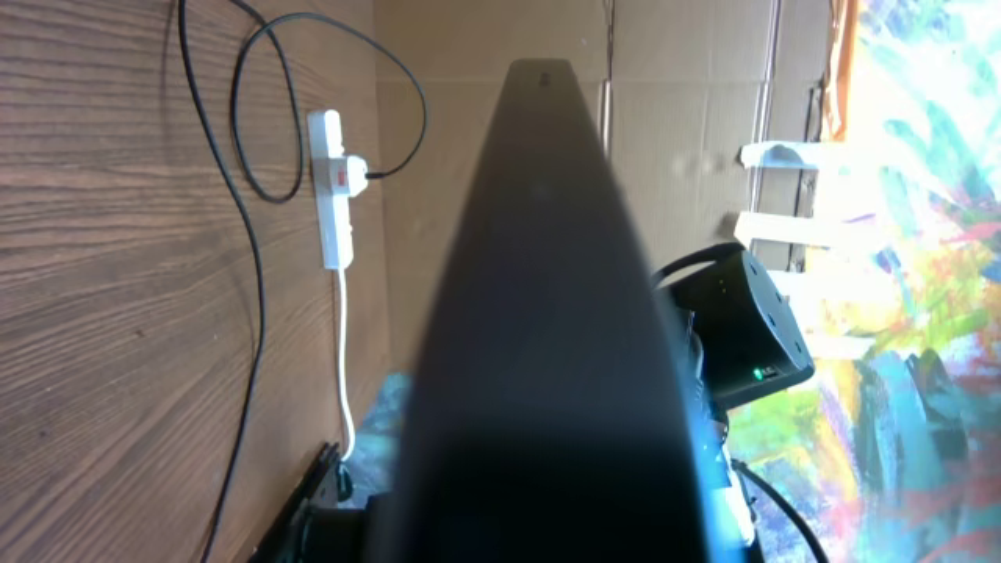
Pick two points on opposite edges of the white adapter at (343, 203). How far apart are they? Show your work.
True size ≈ 20.6 cm
Endpoints: (333, 109), (350, 263)
Size in the image = √((350 − 333)² + (263 − 109)²) = 155 px
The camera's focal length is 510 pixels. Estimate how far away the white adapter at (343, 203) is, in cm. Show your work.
Distance from the camera = focal length × true size / size in the image = 510 × 20.6 / 155 = 67.8 cm
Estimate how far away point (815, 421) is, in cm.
114.6
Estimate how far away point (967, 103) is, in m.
0.984
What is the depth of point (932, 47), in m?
0.960
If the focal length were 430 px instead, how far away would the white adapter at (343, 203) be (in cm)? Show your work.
Distance from the camera = focal length × true size / size in the image = 430 × 20.6 / 155 = 57.1 cm
